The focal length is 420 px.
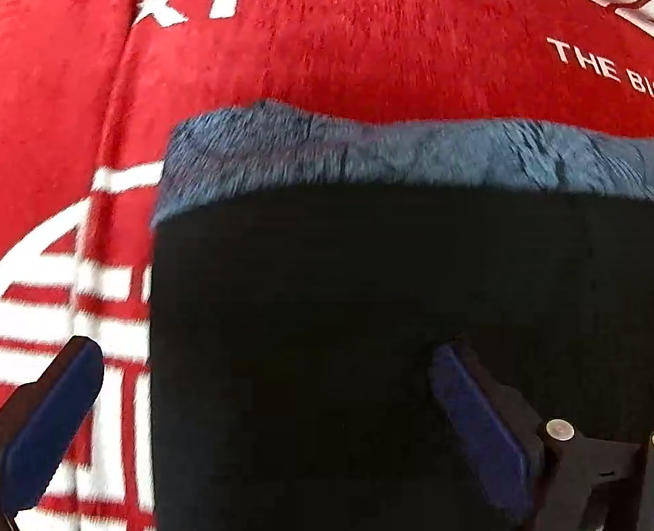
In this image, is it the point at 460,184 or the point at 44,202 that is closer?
the point at 460,184

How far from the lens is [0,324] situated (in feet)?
0.536

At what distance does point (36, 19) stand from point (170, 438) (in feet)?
0.930

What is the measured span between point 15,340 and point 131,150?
12.5cm

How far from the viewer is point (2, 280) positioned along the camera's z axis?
16.8 centimetres

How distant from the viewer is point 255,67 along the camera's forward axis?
221 mm

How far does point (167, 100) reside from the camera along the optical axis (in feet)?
0.711

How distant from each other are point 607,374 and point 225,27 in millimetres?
278

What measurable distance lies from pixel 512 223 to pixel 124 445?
0.201 m

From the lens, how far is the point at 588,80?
27.8 centimetres

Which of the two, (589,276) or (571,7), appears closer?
(589,276)

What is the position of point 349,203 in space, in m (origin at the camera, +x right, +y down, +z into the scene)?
(0.007, -0.019, 0.127)

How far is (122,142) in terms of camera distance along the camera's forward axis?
0.703 ft

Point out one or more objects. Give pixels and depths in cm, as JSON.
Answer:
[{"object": "red seat cushion", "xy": [365, 32], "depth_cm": 23.8}, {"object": "folded black pants", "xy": [399, 336], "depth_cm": 12.4}]

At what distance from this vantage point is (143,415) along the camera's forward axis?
0.184m

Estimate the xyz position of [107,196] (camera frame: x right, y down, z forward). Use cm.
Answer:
(-11.9, -3.6, 20.4)

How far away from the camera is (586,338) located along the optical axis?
0.137 meters

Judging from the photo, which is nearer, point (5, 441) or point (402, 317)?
point (5, 441)
